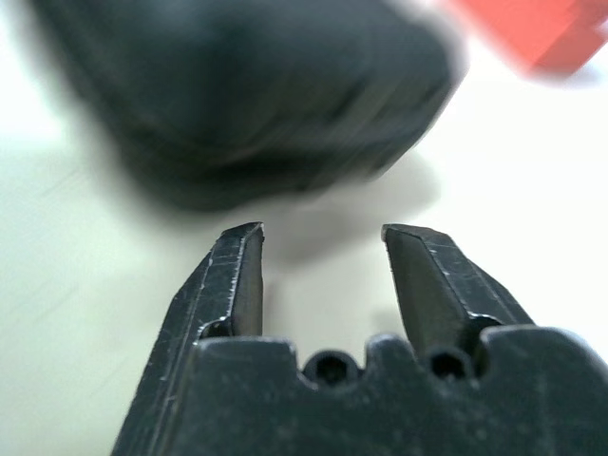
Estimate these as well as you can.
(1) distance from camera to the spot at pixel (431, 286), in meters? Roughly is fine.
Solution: 0.07 meters
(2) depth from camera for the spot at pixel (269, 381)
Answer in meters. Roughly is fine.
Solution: 0.06 meters
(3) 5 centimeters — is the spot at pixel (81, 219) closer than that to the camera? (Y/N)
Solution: N
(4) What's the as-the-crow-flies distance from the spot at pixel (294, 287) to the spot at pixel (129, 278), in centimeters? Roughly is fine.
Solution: 5 centimeters
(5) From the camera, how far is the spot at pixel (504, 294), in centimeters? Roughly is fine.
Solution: 7 centimeters
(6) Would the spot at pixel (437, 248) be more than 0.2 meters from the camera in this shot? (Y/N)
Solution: N
